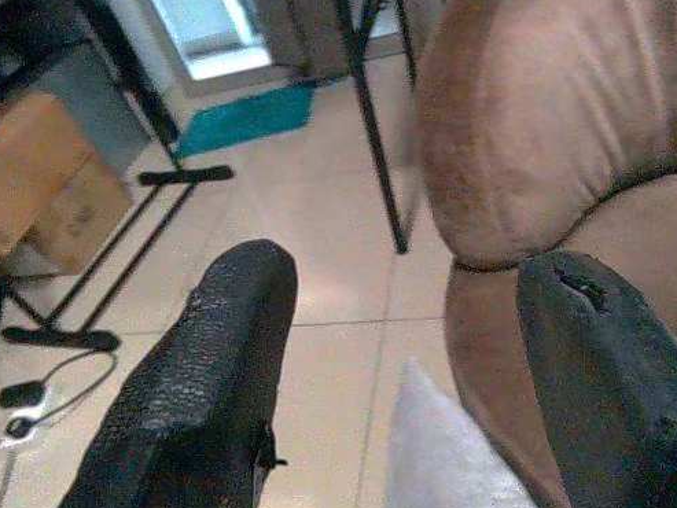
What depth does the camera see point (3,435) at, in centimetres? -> 124.4
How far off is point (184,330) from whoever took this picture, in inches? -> 2.9
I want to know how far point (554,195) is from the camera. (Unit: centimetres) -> 64.4
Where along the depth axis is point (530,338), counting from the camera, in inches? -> 3.9
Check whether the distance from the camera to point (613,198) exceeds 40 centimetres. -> Yes
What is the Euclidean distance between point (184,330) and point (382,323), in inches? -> 45.1
